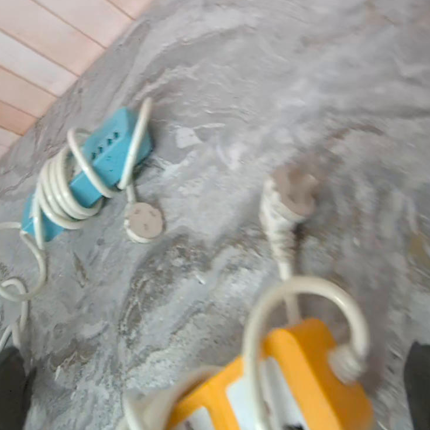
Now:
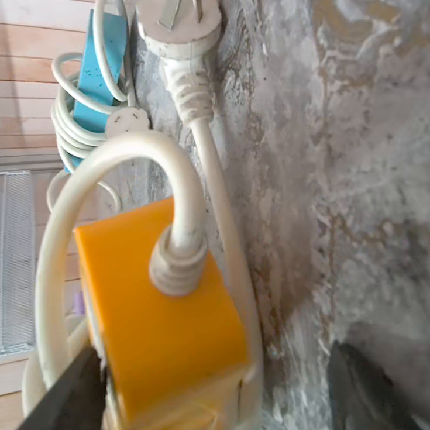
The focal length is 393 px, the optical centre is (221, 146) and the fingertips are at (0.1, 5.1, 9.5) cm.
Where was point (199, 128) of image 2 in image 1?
[288, 267]
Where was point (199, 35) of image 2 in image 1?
[303, 210]
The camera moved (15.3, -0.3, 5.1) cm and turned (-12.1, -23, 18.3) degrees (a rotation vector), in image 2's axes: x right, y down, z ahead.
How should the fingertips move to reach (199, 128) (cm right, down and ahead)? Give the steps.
In image 1: (288, 267)
Lens distortion: small
Corrected for the turn = (288, 267) rotated by (12.1, 23, -18.3) degrees = (493, 136)
Disparity in x = 493 - 199 = 294 px
Pixels from centre = 493 - 221 = 272 px
Depth = (focal length * move right - pixels from centre * move ahead) / disparity = (393 * 15.3 - 272 * 5.1) / 294 = (6012.9 - 1387.2) / 294 = 4625.7 / 294 = 15.7 cm
Right of the camera = (x - centre x) * depth / focal length = (199 - 221) * 15.7 / 393 = -0.9 cm
Down from the camera = (y - centre y) * depth / focal length = (128 - 146) * 15.7 / 393 = -0.7 cm
From the fingertips = (right, down, depth) - fingertips = (-0.9, -0.7, 15.7) - (0.1, 5.1, 9.5) = (-1.0, -5.8, 6.2) cm
Would the fingertips close on that exact spot? no
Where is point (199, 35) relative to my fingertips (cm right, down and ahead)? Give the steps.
In image 1: (303, 210)
Lens distortion: small
Corrected for the turn = (303, 210) rotated by (12.1, 23, -18.3) degrees = (497, 68)
Disparity in x = 497 - 199 = 298 px
Pixels from centre = 497 - 221 = 276 px
Depth = (focal length * move right - pixels from centre * move ahead) / disparity = (393 * 15.3 - 276 * 5.1) / 298 = (6012.9 - 1407.6) / 298 = 4605.3 / 298 = 15.5 cm
Right of the camera: about -0.8 cm
Down from the camera: about -4.1 cm
From the fingertips = (right, down, depth) - fingertips = (-0.8, -4.1, 15.5) - (0.1, 5.1, 9.5) = (-0.9, -9.2, 6.0) cm
Would the fingertips close on that exact spot? no
